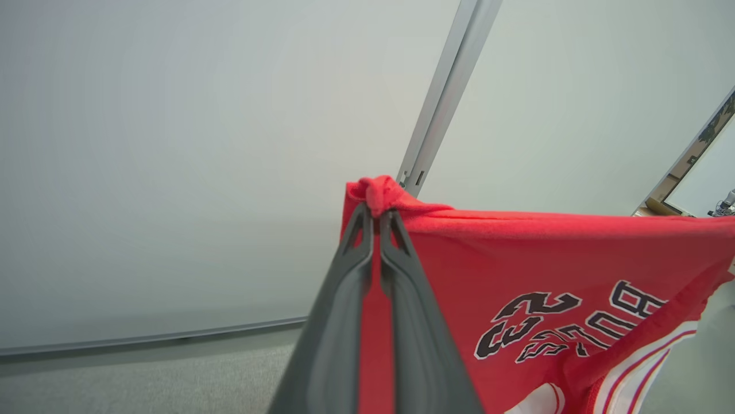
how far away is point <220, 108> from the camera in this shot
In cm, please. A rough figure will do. ~31 centimeters
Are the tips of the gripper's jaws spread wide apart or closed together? closed together
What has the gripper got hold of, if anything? a piece of red cloth
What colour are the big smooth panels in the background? They are a pale greyish white.
